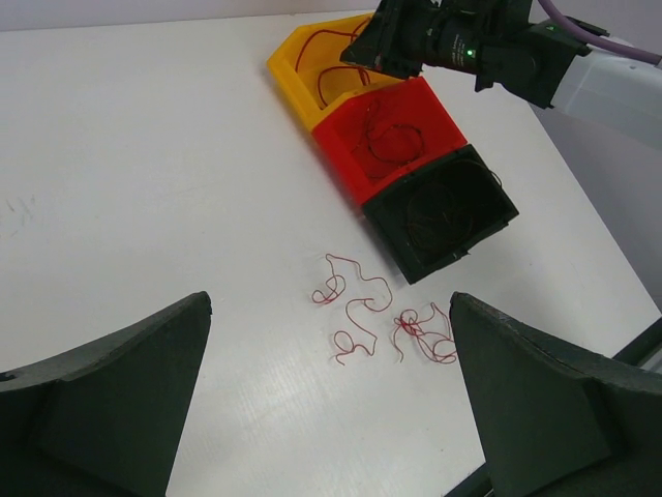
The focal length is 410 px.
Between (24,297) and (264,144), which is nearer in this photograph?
(24,297)

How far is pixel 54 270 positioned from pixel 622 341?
78.7 centimetres

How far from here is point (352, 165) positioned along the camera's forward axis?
526 mm

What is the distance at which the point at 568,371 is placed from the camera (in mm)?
77

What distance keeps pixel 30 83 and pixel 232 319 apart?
0.36 meters

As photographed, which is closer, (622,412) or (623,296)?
(622,412)

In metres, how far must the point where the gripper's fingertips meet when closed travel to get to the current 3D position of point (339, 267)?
0.36

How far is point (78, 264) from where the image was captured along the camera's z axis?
41.2 cm

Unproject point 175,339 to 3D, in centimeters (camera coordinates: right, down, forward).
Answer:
(-4.5, 2.4, 11.7)

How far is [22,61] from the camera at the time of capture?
18.33 inches

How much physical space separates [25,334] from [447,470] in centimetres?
46.7

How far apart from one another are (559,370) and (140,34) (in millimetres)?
627

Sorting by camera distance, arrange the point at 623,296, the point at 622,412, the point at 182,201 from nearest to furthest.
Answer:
the point at 622,412
the point at 182,201
the point at 623,296

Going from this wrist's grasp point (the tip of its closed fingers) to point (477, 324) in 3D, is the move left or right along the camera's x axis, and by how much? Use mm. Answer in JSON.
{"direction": "right", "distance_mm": 45}

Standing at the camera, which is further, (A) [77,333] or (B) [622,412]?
(A) [77,333]

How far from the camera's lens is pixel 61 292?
15.69 inches

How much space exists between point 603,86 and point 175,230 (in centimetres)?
43.8

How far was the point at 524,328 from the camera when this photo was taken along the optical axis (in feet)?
0.34

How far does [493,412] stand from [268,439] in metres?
0.36

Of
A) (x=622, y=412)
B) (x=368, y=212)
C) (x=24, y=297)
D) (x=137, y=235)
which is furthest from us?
(x=368, y=212)

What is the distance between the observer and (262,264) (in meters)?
0.48

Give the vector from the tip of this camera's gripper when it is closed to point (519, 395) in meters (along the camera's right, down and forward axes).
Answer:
(0.045, 0.016, -0.055)

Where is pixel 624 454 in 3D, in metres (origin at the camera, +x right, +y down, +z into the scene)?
(0.044, 0.030, 0.061)

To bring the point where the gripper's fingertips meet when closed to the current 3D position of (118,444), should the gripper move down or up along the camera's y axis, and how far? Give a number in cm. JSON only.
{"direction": "down", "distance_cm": 2.4}

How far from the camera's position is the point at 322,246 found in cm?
51.5

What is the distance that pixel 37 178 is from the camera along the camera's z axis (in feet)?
1.40

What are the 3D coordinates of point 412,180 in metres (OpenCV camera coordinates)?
(0.100, -0.094, 0.515)
